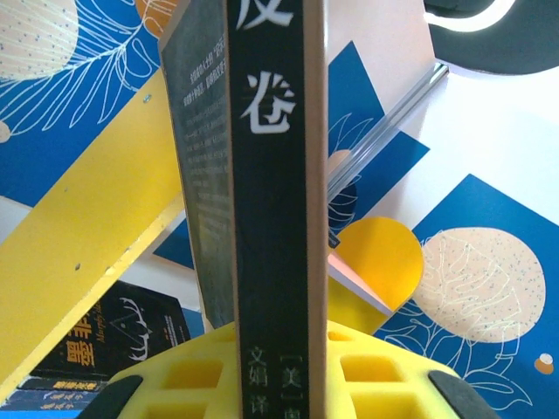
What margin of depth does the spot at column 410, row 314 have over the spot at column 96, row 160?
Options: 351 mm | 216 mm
351 mm
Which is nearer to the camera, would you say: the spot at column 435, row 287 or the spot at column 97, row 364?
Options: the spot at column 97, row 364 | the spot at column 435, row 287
the spot at column 97, row 364
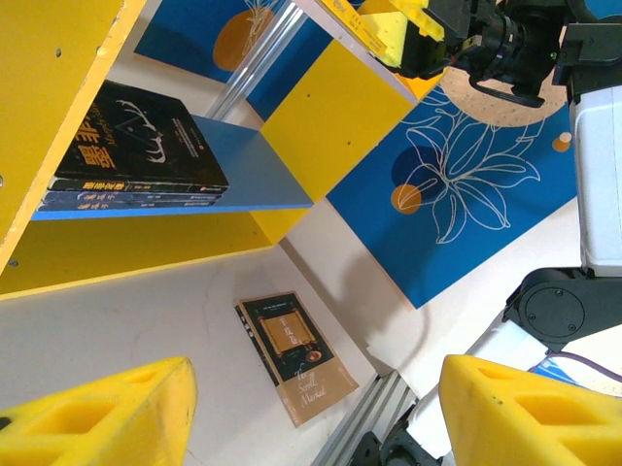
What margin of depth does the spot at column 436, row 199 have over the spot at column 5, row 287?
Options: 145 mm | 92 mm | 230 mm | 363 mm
363 mm
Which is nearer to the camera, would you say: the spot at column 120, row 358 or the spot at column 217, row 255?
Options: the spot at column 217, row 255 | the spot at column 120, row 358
the spot at column 120, row 358
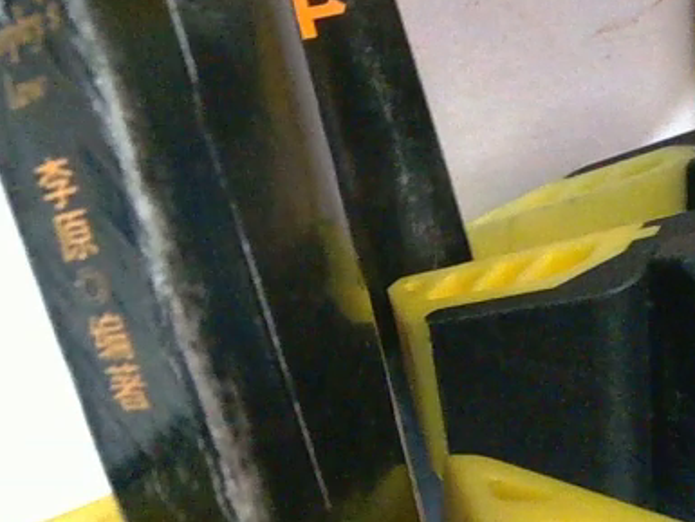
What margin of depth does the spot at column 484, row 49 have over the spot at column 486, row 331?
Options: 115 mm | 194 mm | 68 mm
68 mm
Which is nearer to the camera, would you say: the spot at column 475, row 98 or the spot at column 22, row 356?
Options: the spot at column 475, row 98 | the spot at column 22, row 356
the spot at column 22, row 356
